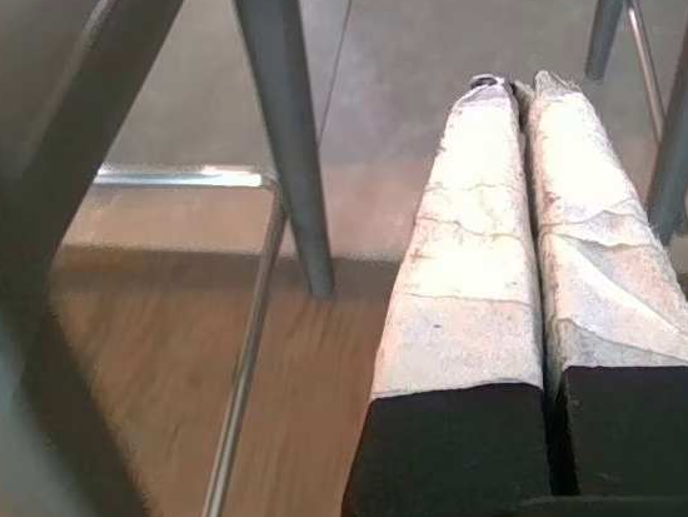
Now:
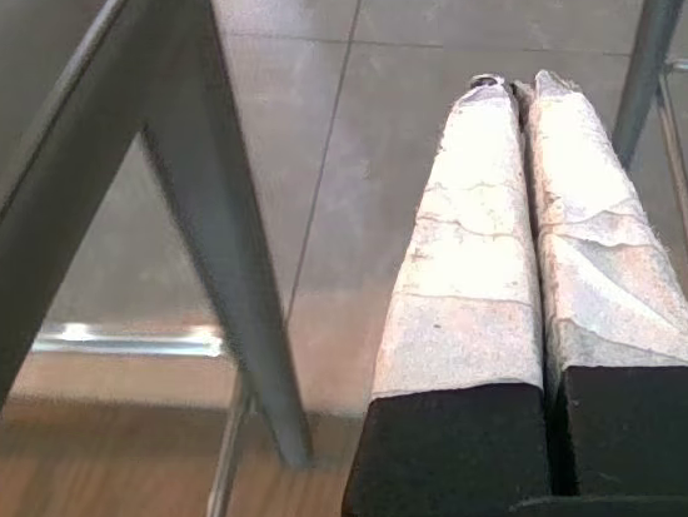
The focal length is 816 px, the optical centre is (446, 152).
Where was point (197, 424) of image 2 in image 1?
[235, 266]
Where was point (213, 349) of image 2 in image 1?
[256, 180]
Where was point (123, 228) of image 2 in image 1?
[162, 119]
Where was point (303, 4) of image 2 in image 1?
out of view
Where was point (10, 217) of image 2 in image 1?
out of view
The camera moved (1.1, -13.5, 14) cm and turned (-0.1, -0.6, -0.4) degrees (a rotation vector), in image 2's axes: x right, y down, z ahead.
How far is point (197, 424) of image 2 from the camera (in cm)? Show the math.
In image 1: (235, 266)
Lens distortion: small
With the camera's turn undone = (235, 266) rotated by (0.1, 0.6, 0.4) degrees = (243, 263)
Shift in y = 263 - 424 = -161 px
Pixels from centre = 263 - 152 = 111 px
Depth = (focal length * move down - pixels from centre * move ahead) / shift = (816 * (-13.5) - 111 * 14) / (-161) = (-11016 - 1554) / (-161) = -12570 / (-161) = 78.1 cm
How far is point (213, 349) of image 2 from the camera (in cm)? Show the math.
In image 1: (256, 180)
Lens distortion: small
With the camera's turn undone = (256, 180) rotated by (0.1, 0.6, 0.4) degrees = (265, 177)
Shift in y = 177 - 349 = -172 px
Pixels from centre = 177 - 152 = 25 px
Depth = (focal length * move down - pixels from centre * move ahead) / shift = (816 * (-13.5) - 25 * 14) / (-172) = (-11016 - 350) / (-172) = -11366 / (-172) = 66.1 cm
